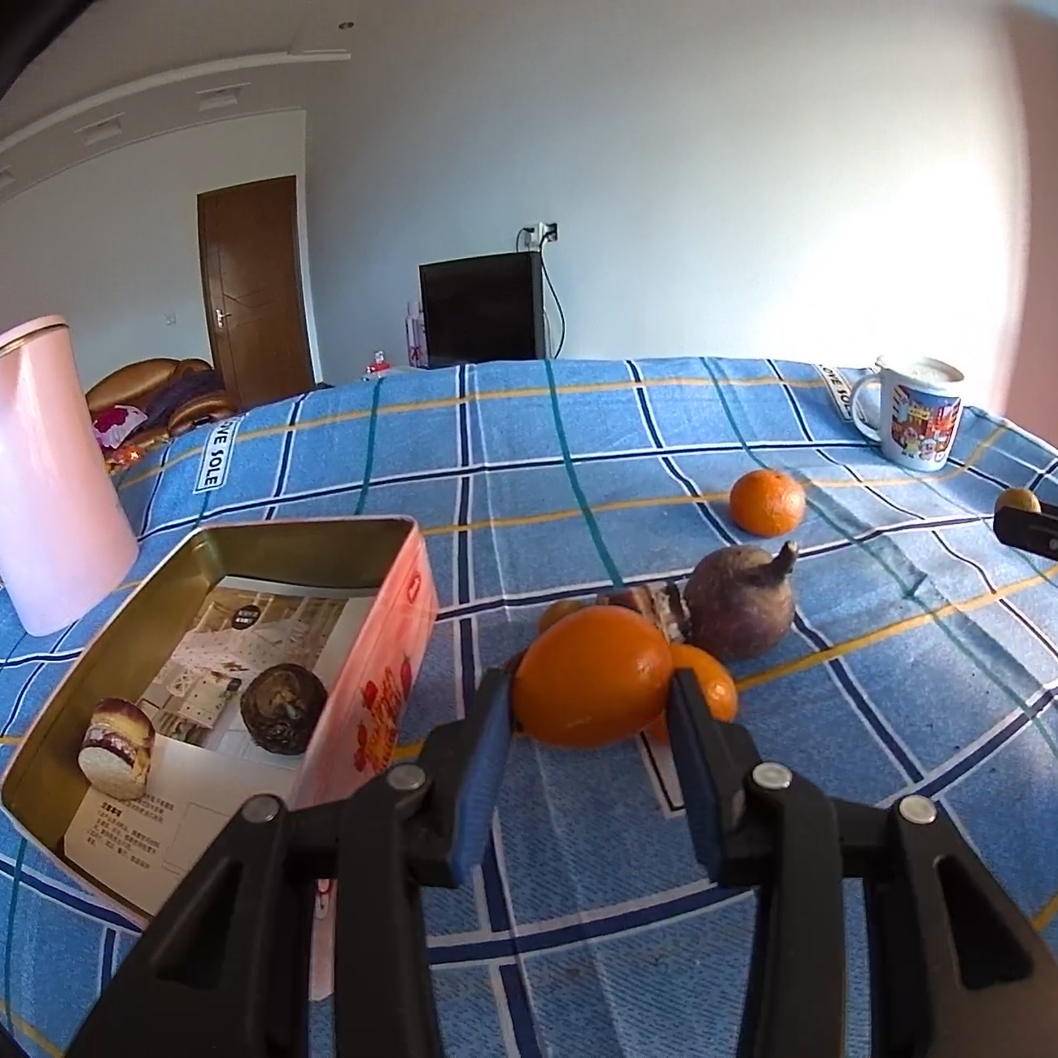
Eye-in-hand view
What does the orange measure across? The orange: about 37 millimetres.
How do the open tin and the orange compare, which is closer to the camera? The orange is nearer the lens.
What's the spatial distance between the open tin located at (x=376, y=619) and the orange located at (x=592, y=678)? About 91 millimetres, straight-line.
